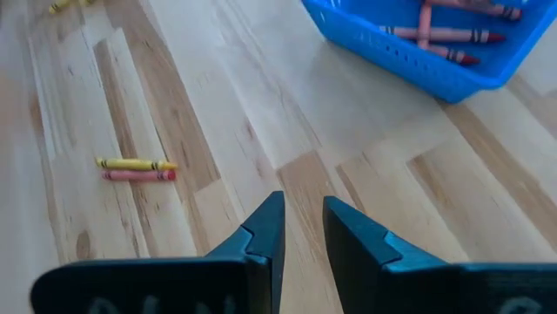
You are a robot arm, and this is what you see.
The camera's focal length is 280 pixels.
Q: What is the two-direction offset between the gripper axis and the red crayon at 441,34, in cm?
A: 10.9 centimetres to the right, 6.8 centimetres up
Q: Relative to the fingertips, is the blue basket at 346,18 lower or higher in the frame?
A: higher
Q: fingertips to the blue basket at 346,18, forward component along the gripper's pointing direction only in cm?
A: roughly 10.9 centimetres
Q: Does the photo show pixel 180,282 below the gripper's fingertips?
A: yes
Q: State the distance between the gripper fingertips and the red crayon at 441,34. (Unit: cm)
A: roughly 18.7 centimetres
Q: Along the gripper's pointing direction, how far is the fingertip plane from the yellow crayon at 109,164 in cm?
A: roughly 15.8 centimetres
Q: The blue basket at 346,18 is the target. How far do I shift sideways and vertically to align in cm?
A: 3.1 centimetres to the right, 7.6 centimetres up
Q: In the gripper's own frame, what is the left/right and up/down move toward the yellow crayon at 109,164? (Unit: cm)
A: 18.1 centimetres to the left, 4.7 centimetres down
